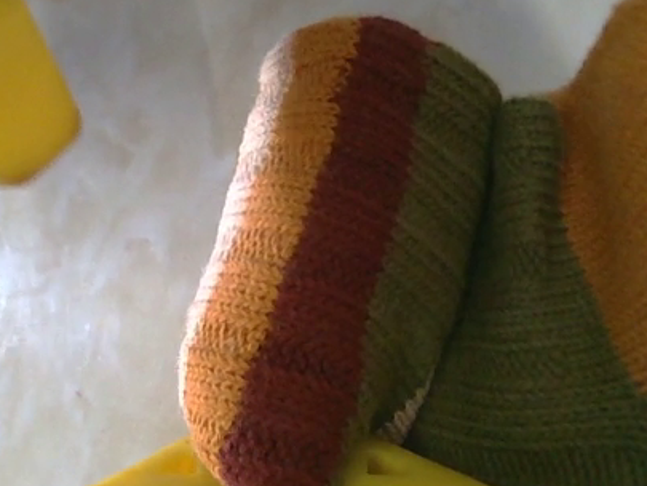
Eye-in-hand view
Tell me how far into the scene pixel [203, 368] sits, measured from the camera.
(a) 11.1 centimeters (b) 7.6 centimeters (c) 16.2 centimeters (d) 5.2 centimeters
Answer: (b) 7.6 centimeters
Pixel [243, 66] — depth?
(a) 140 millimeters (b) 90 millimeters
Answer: (a) 140 millimeters
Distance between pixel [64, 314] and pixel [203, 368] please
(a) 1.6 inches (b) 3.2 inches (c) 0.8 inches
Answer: (b) 3.2 inches
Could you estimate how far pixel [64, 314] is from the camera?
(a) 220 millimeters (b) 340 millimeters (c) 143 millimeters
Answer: (c) 143 millimeters
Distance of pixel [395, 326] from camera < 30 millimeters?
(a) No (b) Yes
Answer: (a) No
